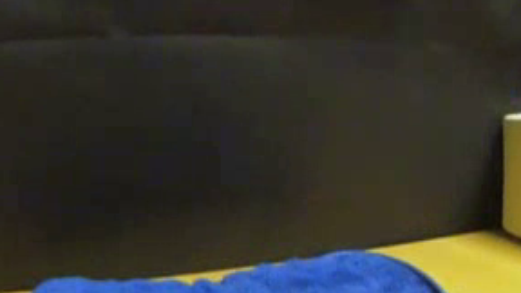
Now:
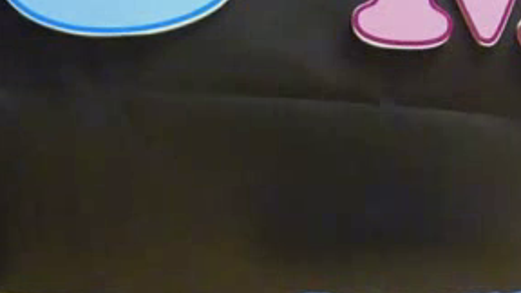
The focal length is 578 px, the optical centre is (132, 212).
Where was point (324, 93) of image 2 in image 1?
[36, 30]
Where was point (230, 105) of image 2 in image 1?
out of view
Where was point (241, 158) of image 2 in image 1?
out of view
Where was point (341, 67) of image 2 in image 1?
out of view
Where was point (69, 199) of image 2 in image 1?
out of view
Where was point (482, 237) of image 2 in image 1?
[271, 191]
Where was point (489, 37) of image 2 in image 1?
out of view
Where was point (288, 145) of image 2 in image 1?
out of view
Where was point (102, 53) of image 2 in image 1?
out of view
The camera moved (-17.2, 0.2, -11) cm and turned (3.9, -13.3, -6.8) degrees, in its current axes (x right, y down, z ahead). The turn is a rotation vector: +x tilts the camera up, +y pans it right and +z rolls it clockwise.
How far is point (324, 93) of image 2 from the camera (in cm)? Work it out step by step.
Match in image 1: (36, 30)
Lens distortion: too large to triangulate
Estimated depth: about 62.1 cm
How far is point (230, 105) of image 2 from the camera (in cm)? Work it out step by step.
Match in image 1: out of view, so can't triangulate
Estimated depth: about 64.0 cm
